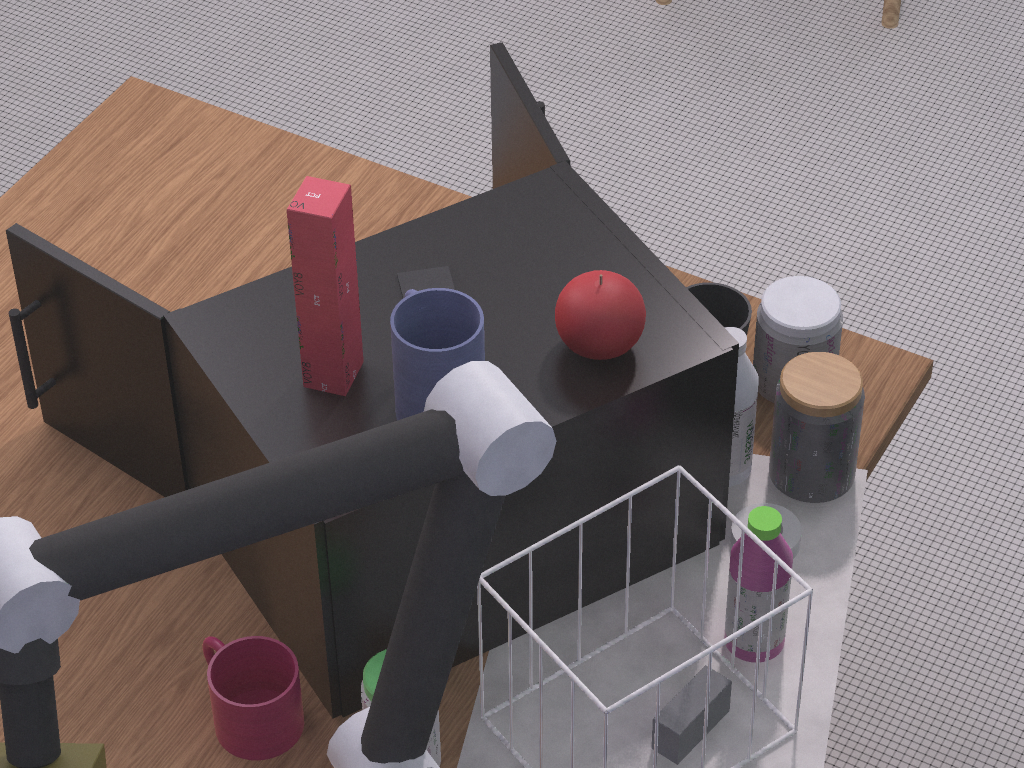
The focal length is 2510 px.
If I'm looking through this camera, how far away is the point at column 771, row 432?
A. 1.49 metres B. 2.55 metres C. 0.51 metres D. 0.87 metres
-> B
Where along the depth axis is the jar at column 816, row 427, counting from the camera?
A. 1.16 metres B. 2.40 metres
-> B
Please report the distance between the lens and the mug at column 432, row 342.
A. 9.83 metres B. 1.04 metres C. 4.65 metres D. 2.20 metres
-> D
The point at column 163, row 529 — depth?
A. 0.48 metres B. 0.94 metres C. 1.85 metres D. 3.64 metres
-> C
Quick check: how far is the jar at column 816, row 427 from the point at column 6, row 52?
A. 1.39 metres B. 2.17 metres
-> B
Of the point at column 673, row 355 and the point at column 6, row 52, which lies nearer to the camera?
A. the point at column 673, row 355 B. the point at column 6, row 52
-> A
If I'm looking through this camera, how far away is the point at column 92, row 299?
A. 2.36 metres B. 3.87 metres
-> A
